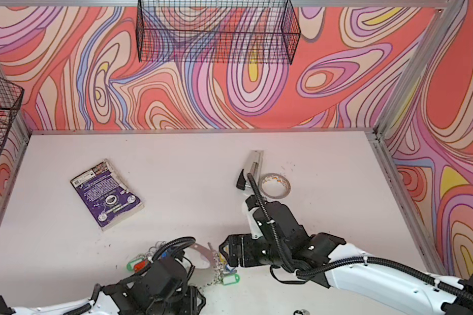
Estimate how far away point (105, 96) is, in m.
1.18
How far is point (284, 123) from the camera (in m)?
1.28
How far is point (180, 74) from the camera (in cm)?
112.6
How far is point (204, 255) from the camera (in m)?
0.96
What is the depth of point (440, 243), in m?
1.00
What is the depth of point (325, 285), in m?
0.61
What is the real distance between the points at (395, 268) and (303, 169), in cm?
63.4
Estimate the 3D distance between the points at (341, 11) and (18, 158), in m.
1.06
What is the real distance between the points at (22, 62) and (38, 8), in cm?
18.0
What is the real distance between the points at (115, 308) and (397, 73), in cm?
105.3
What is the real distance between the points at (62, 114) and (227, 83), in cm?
54.6
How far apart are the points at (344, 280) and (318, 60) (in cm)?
73.1
